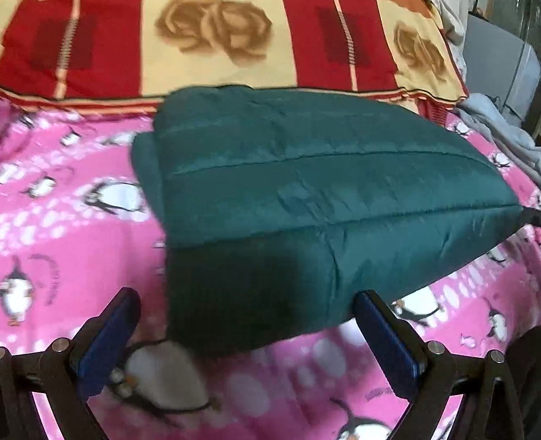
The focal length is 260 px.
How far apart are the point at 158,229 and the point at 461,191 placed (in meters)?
0.232

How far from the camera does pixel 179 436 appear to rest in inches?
3.13

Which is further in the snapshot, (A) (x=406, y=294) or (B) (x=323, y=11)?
(B) (x=323, y=11)

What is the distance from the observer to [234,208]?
0.124 metres

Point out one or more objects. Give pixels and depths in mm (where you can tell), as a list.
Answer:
- folded dark green quilted jacket (318, 208): 132 mm
- pink penguin-print blanket (21, 242)

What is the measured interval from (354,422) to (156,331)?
120 mm

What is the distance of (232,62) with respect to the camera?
371mm

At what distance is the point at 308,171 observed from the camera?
0.146 meters

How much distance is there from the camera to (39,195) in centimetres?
17.6

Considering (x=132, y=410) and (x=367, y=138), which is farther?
(x=367, y=138)

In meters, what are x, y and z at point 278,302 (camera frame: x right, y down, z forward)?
(0.004, 0.037, 0.113)

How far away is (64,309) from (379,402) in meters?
0.188

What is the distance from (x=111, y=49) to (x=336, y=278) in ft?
1.476

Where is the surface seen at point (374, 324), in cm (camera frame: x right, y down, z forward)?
(4.4, 4.3, 9.4)

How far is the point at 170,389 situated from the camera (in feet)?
0.308

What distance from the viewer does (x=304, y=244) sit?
121mm

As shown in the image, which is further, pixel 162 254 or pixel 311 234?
pixel 162 254

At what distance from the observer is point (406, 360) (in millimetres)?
64
